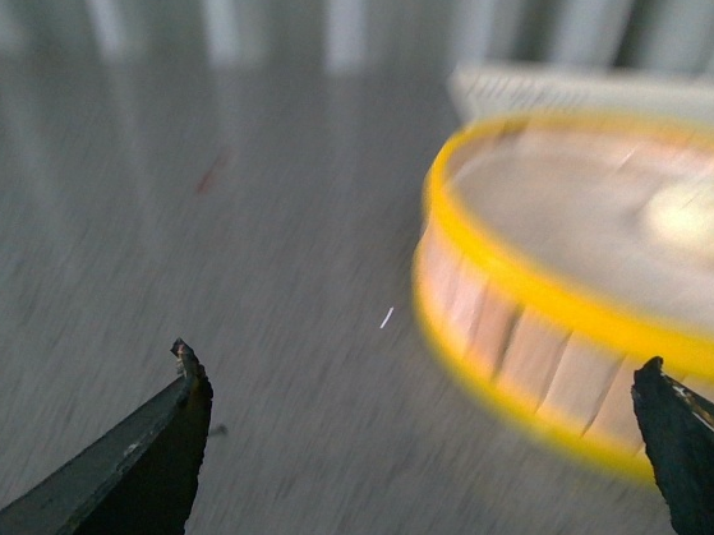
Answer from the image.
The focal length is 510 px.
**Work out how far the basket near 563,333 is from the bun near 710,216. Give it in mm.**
Just about 164 millimetres.

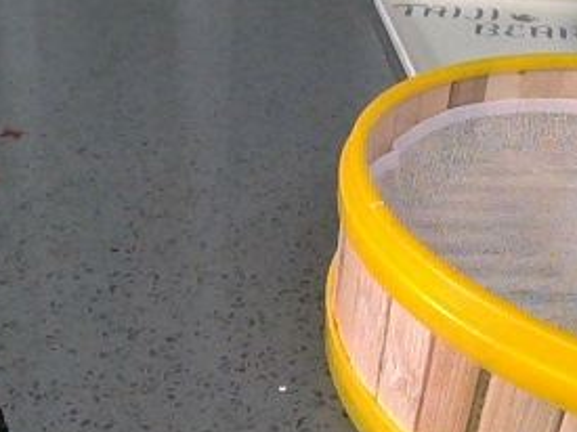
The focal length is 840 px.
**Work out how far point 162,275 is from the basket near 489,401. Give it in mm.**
Just about 151 millimetres.

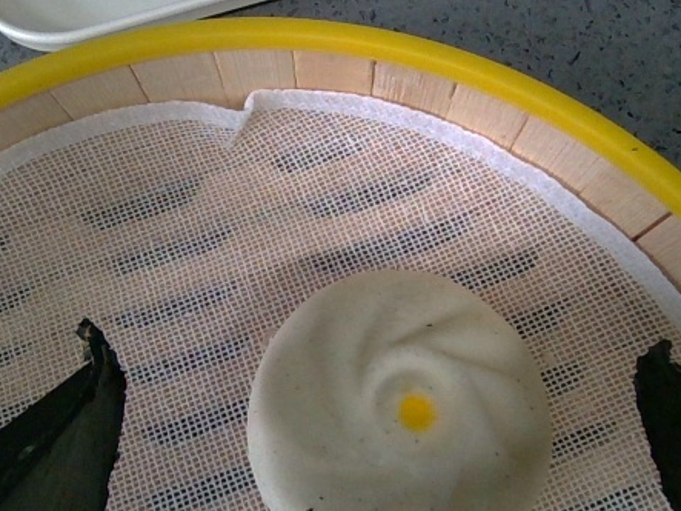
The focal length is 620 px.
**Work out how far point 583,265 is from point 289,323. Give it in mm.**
Just about 69 millimetres.

